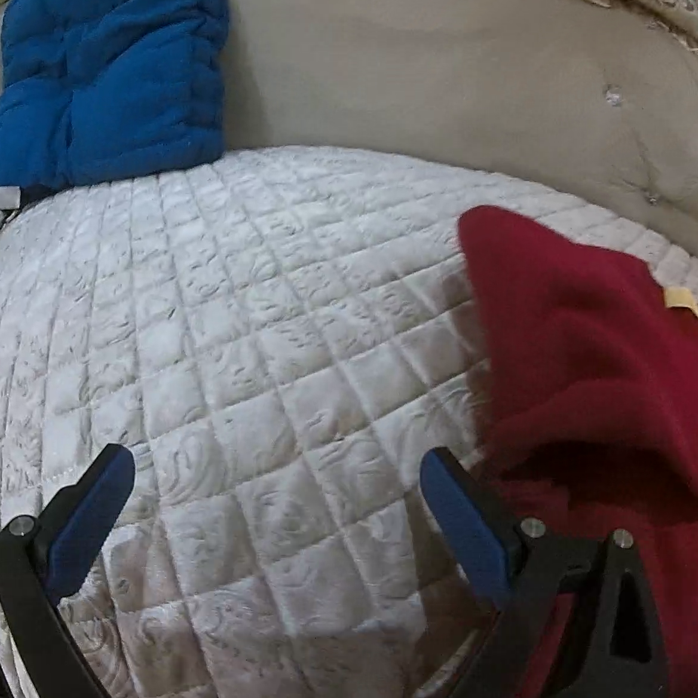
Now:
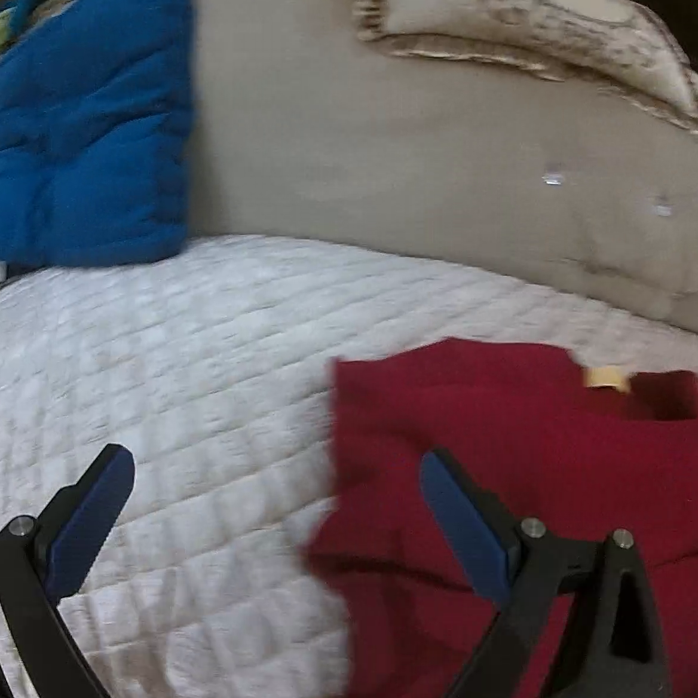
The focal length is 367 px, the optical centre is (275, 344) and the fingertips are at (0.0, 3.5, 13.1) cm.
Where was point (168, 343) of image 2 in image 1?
[206, 235]
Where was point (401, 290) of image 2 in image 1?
[466, 192]
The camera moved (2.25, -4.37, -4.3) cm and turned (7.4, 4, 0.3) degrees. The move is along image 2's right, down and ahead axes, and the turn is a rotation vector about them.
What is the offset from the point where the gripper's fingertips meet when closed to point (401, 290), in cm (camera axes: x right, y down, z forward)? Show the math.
In image 1: (466, 192)
Lens distortion: too large to triangulate
Estimated depth ~ 33.2 cm
Right of the camera ~ 12.1 cm
Down from the camera ~ -5.2 cm
From the fingertips = (right, down, depth) - fingertips = (12.1, -5.2, 33.2) - (0.0, 3.5, 13.1) = (12.1, -8.7, 20.1) cm
Would closing now pinch that exact spot? no
